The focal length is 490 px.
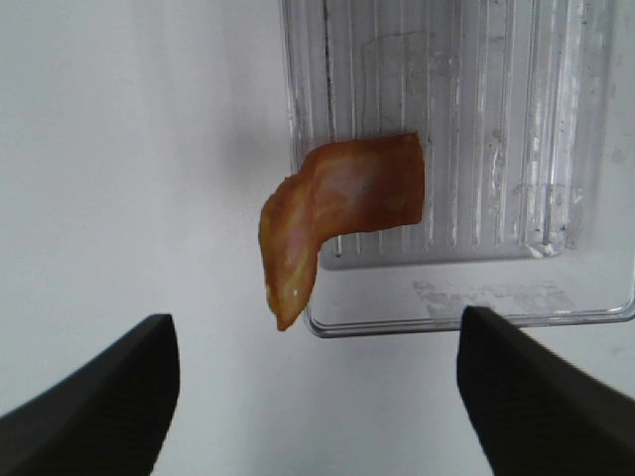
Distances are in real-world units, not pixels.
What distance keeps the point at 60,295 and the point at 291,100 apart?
143mm

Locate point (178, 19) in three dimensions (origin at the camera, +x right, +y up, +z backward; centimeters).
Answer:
(-5.7, 8.2, -20.4)

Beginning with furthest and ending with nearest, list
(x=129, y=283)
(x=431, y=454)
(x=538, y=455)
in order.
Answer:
(x=431, y=454)
(x=129, y=283)
(x=538, y=455)

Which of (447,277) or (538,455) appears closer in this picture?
(538,455)

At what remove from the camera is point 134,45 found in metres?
0.207

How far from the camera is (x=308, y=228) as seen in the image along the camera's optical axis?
17.7cm

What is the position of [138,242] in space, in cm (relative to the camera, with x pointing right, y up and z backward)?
(-8.3, -1.2, -23.0)

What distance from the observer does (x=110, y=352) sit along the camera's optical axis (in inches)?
3.81

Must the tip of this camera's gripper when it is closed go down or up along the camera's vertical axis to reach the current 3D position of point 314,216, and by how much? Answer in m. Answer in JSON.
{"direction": "up", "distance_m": 0.032}

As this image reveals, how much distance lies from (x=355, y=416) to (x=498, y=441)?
169mm

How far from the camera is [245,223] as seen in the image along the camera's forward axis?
229 millimetres

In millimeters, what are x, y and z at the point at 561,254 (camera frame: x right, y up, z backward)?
(118, -18, -238)

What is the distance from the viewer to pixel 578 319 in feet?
0.813

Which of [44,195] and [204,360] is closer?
[44,195]

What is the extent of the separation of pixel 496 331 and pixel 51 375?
22.9 centimetres

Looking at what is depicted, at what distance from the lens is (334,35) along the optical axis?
0.683 ft

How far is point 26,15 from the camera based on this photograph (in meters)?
0.202

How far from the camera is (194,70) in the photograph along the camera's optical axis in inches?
8.27

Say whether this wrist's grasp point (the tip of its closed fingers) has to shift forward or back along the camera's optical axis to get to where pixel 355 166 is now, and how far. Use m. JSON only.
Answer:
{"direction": "forward", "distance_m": 0.099}

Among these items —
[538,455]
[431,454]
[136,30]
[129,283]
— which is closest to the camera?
[538,455]

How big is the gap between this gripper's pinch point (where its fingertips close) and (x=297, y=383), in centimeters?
14.2

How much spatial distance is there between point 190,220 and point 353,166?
7.9 cm

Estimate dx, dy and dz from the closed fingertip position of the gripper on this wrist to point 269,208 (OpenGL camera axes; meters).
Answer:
(-0.013, 0.034, -0.022)

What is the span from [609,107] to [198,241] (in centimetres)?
19.5

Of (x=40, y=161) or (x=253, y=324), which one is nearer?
(x=40, y=161)

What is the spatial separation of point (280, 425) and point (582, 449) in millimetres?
211

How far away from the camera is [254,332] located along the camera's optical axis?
244 millimetres
